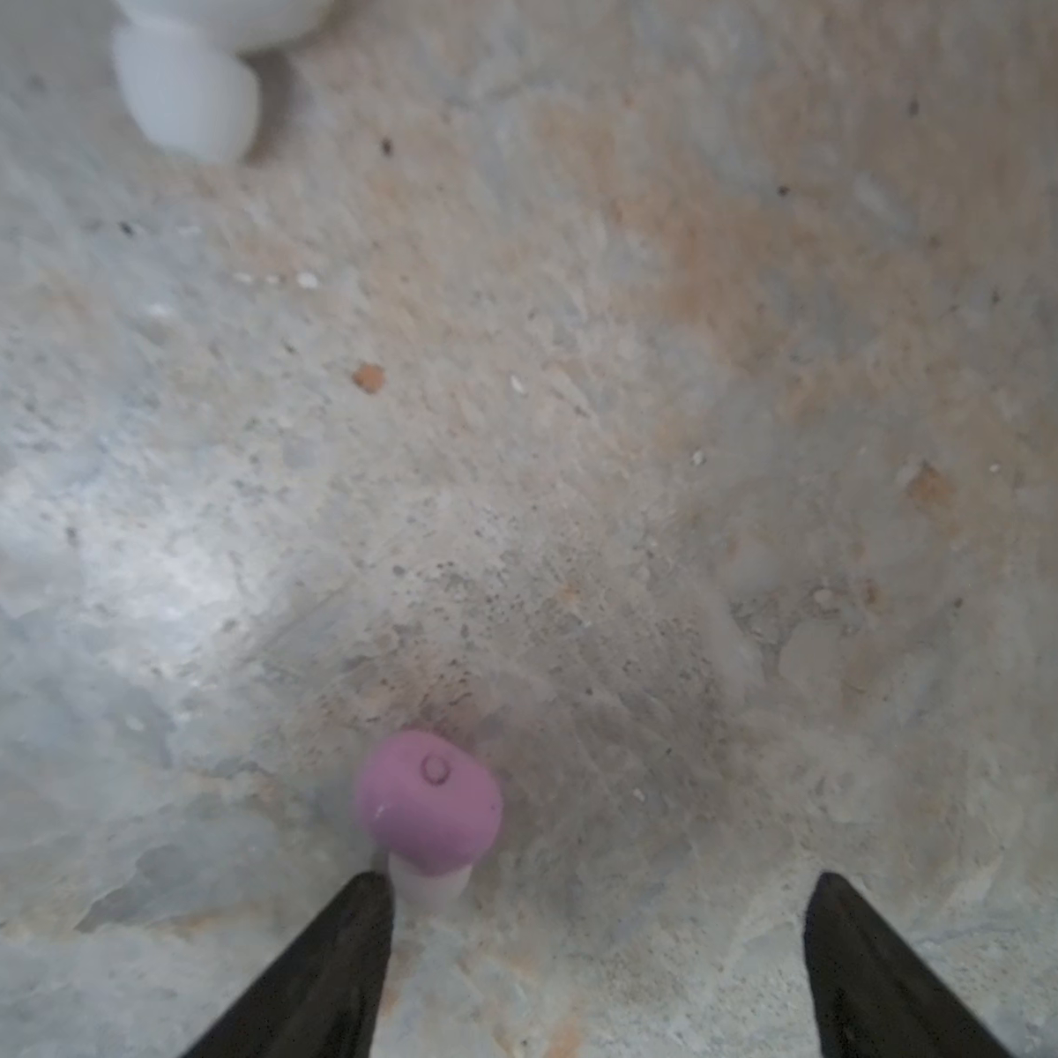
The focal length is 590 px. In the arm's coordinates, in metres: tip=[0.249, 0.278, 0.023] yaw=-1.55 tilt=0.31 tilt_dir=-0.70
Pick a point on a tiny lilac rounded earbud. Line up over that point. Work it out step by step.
Tiny lilac rounded earbud: pixel (431, 806)
Where the gripper would land: (582, 858)
Error right in the picture ≈ -0.024 m
Error up in the picture ≈ 0.018 m
Picture right, in the arm's axes = (cos(yaw), sin(yaw)) = (cos(-1.55), sin(-1.55)) = (0.021, -1.000)
Picture up, in the arm's axes = (-sin(yaw), cos(yaw)) = (1.000, 0.021)
Move = error right × picture right + error up × picture up = -0.024 × (0.021, -1.000) + 0.018 × (1.000, 0.021) = (0.017, 0.024) m
Goal = tip + move = (0.249, 0.278) + (0.017, 0.024) = (0.266, 0.302) m
Distance to move = √(0.017² + 0.024²) = 0.029 m
Lined up before the move (within 0.02 m)? 0.029 ≥ 0.02, so no
